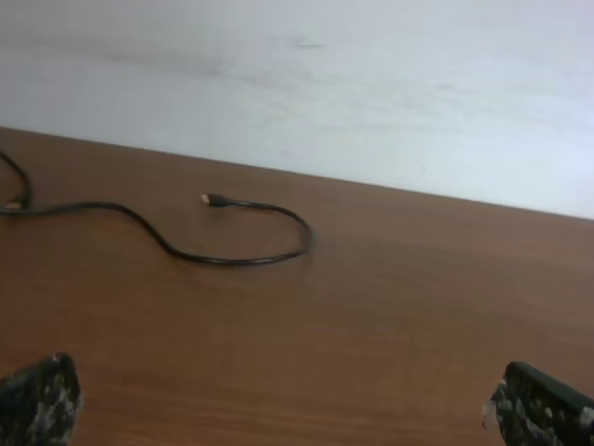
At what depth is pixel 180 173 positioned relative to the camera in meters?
0.577

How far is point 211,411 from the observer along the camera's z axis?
28.1 cm

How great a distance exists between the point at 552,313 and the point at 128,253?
0.407m

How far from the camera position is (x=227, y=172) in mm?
601

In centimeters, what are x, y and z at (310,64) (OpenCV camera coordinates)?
(1.7, -20.2, 56.2)

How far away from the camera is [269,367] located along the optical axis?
1.043ft

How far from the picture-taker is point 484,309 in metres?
0.412

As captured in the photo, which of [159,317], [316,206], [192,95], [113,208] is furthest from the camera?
[192,95]

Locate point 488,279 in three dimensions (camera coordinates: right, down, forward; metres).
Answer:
(0.199, 0.058, 0.456)

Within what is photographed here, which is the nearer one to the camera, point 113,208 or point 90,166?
point 113,208

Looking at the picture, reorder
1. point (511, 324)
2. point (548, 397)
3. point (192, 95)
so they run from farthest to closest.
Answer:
point (192, 95)
point (511, 324)
point (548, 397)

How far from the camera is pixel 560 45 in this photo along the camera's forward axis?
52.5 centimetres

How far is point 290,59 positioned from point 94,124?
0.969 ft

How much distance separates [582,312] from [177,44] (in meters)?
0.554

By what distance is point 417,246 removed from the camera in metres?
0.496

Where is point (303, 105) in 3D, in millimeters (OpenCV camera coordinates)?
(9, -156, 588)

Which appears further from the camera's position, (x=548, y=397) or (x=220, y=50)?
(x=220, y=50)

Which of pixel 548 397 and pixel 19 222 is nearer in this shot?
pixel 548 397

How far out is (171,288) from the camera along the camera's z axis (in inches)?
14.88

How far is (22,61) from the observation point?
59.4cm

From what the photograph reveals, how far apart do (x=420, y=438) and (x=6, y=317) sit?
30.7 cm

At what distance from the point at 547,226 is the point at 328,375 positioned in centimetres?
42.5

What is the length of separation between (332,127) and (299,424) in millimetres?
412
